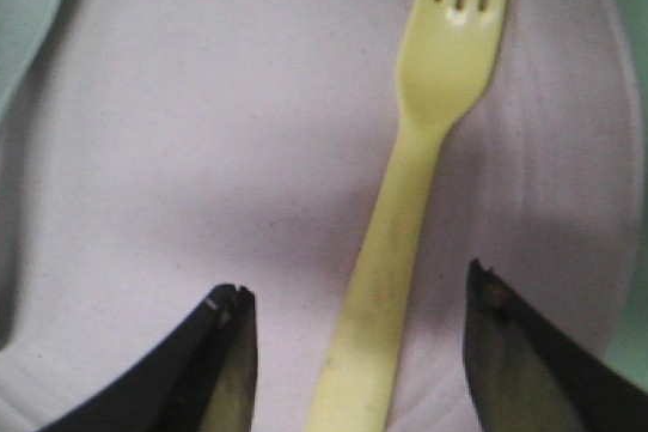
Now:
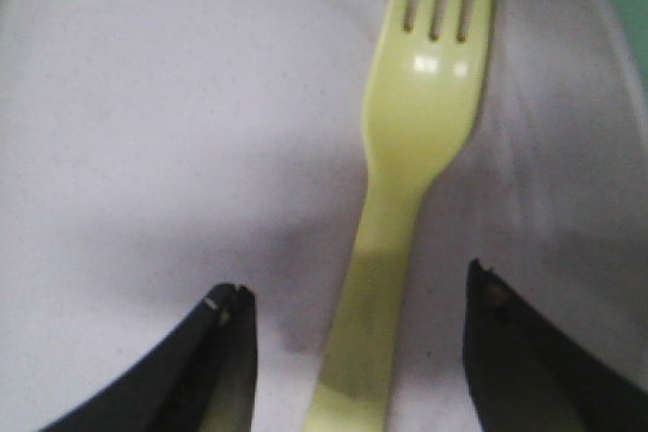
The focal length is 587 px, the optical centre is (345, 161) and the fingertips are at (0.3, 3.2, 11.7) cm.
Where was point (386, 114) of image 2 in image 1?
[416, 67]
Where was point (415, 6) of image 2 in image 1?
out of view
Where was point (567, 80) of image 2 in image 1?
[569, 45]
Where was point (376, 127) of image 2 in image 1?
[408, 79]
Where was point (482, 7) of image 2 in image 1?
out of view
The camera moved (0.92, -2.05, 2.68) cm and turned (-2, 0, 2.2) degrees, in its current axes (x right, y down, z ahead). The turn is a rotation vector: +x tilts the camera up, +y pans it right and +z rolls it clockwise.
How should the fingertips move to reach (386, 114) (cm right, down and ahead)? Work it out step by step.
Same point in image 1: (416, 67)
Lens distortion: small
Without the rotation = (416, 67) rotated by (2, 0, -2.2) degrees = (412, 43)
Parallax in y = 43 - 114 = -71 px
Pixels from centre = 43 - 161 = -118 px
Depth = (focal length · move down - pixels from centre · move ahead) / parallax = (587 · (-2.05) - (-118) · 2.68) / (-71) = (-1203.35 - (-316.24)) / (-71) = -887.11 / (-71) = 12.5 cm
Right of the camera = (x - centre x) · depth / focal length = (386 - 345) · 12.5 / 587 = 0.9 cm
Down from the camera = (y - centre y) · depth / focal length = (114 - 161) · 12.5 / 587 = -1.0 cm
From the fingertips = (right, down, depth) - fingertips = (0.9, -1.0, 12.5) - (0.3, 3.2, 11.7) = (0.6, -4.2, 0.8) cm
Between the fingers? no
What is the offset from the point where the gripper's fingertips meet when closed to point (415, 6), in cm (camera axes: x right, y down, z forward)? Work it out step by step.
Same point in image 1: out of view, so can't triangulate
Depth ≈ 12.9 cm
Right of the camera = (x - centre x) · depth / focal length = (415 - 345) · 12.9 / 587 = 1.5 cm
Down from the camera = (y - centre y) · depth / focal length = (6 - 161) · 12.9 / 587 = -3.4 cm
From the fingertips = (right, down, depth) - fingertips = (1.5, -3.4, 12.9) - (0.3, 3.2, 11.7) = (1.2, -6.6, 1.2) cm
Between the fingers? no
